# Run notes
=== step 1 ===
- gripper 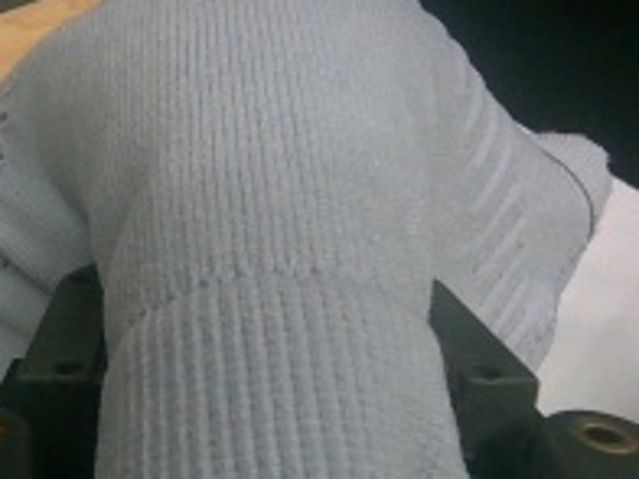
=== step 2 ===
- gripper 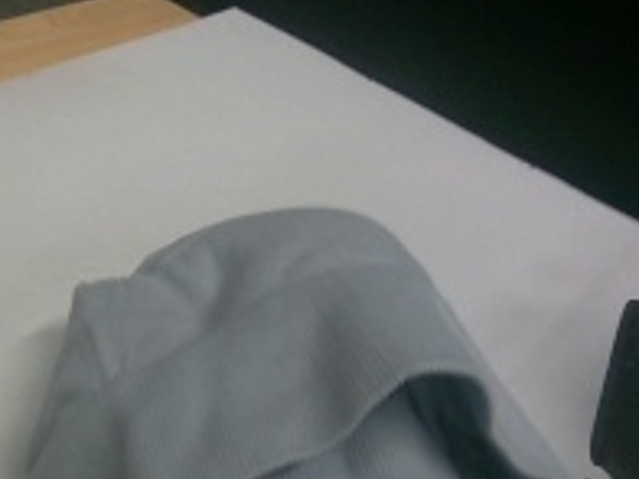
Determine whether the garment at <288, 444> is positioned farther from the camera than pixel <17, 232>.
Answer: No
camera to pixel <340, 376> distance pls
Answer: Roughly 168 millimeters
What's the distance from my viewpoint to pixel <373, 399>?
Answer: Roughly 157 millimeters
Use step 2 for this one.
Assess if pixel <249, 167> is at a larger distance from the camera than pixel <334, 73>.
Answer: No
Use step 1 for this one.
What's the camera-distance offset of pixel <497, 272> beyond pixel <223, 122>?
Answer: Roughly 42 millimeters
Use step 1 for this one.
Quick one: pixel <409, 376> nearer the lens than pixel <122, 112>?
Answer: Yes
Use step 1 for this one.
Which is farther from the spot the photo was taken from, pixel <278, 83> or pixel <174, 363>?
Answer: Pixel <278, 83>
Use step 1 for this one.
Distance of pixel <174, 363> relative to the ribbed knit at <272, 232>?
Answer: Roughly 17 millimeters
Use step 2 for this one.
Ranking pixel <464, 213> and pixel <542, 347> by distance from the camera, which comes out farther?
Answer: Pixel <464, 213>
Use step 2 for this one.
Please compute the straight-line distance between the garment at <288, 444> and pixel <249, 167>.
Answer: Roughly 260 millimeters
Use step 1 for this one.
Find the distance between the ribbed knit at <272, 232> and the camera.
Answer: Roughly 72 millimeters
